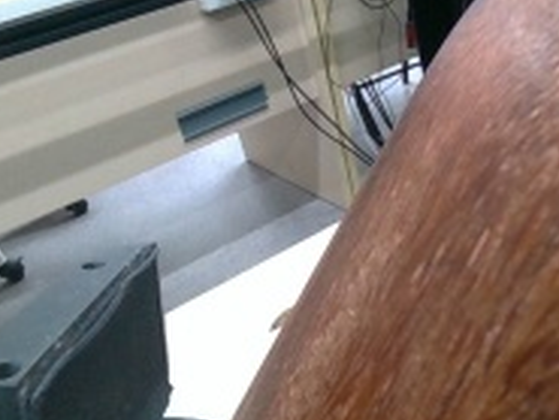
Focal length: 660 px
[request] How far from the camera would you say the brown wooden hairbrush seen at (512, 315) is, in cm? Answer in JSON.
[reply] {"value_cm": 4.0}
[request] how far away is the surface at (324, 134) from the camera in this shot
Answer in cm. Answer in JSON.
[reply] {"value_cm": 153.5}
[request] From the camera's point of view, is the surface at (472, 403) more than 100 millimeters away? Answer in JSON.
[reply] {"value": false}
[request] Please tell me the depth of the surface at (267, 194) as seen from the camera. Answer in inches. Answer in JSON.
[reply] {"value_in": 74.9}
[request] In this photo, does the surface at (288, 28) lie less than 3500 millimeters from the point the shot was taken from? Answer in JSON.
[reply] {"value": true}
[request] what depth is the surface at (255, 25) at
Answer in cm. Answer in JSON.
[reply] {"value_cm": 134.4}
